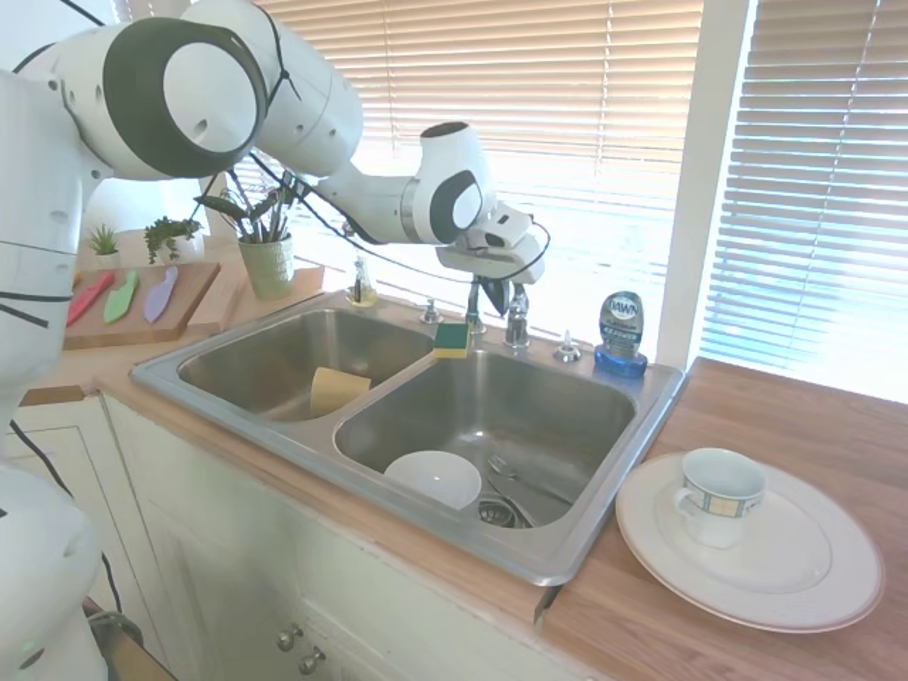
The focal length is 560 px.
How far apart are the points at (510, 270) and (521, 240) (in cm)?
5.5
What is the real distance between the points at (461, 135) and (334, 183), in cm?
18.3
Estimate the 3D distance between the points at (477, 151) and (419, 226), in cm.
14.3
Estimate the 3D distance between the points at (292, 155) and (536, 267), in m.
0.416
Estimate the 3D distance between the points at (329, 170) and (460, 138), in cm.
23.1
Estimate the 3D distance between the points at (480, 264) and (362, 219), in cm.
21.9
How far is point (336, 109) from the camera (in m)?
0.522
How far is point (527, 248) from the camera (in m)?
0.819
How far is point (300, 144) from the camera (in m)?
0.524
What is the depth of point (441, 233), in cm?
72.1
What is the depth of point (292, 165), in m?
0.568
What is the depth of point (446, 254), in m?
0.936
